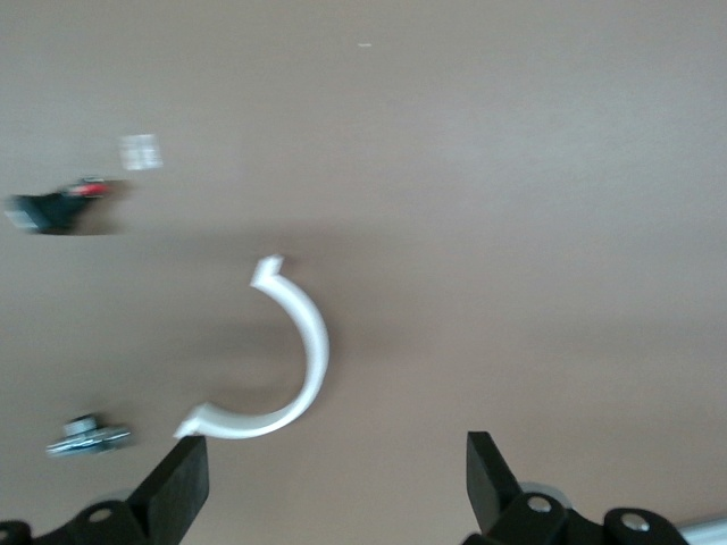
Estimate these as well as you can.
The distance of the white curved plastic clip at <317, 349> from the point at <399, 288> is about 9.1 cm.
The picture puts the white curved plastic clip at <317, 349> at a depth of 39.6 cm.
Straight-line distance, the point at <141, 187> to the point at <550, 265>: 37.0 cm.
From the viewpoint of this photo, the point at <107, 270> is 40.6 cm away.
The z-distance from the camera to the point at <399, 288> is 39.9 cm.
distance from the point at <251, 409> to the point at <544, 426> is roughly 28.4 cm
